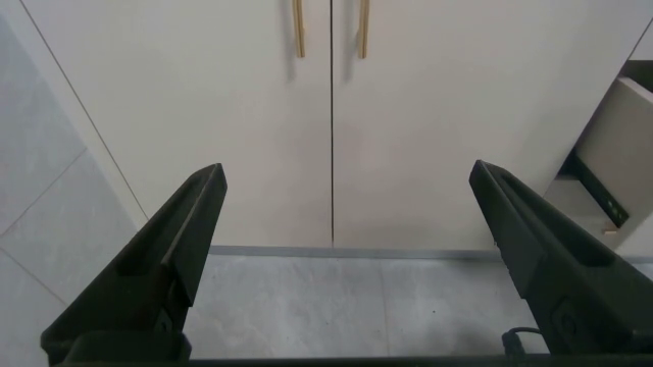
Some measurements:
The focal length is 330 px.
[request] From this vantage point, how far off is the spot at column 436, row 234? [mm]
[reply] 713 mm
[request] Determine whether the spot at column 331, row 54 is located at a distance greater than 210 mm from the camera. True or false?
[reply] true
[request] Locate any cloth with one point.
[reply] cloth not found
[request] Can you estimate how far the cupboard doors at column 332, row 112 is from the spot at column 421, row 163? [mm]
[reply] 186 mm
